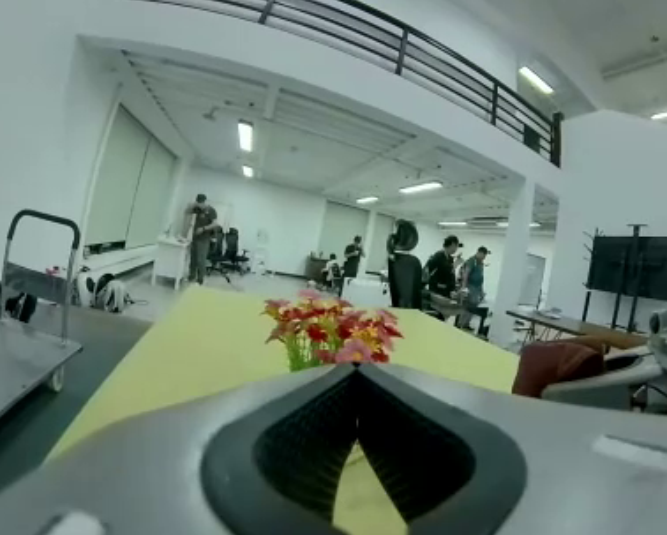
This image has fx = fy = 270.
Q1. distance the point at (461, 119) and the flowers seen at (330, 327)
A1. About 324 cm, straight-line.

Q2. Which one is deeper in the image, the flowers seen at (330, 327) or the point at (239, 82)?
A2. It's the point at (239, 82).

Q3. Estimate how far the point at (517, 165) lies from the point at (509, 165) in the physical scene.
A3. Roughly 20 cm.

Q4. the depth at the point at (517, 165)?
A4. It's roughly 297 cm from the lens.

Q5. What's the range from the camera to the point at (577, 189)?
A5. The depth is 298 cm.

Q6. closer to camera: the point at (461, 119) or the point at (397, 135)?
A6. The point at (461, 119), it seems.

Q7. Give the 3D distance separating the point at (397, 135) and the point at (228, 92).
A7. The distance is about 229 cm.

Q8. How far into the scene is the point at (509, 165), counting from the camera?
A8. Somewhere near 292 cm.

